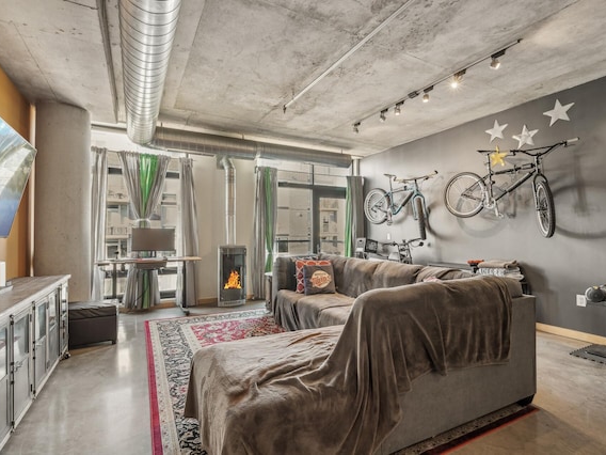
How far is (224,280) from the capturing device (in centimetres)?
554

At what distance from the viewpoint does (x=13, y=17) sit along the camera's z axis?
2352mm

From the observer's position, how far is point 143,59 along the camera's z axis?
8.14 feet

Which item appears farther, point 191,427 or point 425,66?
point 425,66

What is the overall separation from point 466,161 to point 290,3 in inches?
153

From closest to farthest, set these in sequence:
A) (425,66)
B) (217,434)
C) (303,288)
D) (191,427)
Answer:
(217,434)
(191,427)
(425,66)
(303,288)

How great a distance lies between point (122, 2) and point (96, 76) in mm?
1589

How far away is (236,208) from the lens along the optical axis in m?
6.26

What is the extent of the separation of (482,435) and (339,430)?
112cm

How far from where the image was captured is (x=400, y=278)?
355 cm

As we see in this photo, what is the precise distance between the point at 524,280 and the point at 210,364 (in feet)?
14.2

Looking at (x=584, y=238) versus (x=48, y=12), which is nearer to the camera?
(x=48, y=12)

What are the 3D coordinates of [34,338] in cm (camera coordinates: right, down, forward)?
(-200, 82, 240)

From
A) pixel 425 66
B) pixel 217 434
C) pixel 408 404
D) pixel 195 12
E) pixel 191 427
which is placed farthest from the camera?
pixel 425 66

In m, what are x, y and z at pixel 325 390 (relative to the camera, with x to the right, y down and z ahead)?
(0.11, 0.76, 1.51)

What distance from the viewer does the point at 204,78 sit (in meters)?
3.68

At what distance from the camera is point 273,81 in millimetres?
3794

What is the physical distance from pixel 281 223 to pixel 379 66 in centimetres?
399

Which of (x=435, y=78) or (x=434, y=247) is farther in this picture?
(x=434, y=247)

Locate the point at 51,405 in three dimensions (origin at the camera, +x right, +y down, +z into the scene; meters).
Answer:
(-1.86, 1.31, 2.38)

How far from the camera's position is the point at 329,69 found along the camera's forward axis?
3.48 m

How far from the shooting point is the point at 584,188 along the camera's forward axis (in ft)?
12.6

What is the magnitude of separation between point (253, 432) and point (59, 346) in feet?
9.17
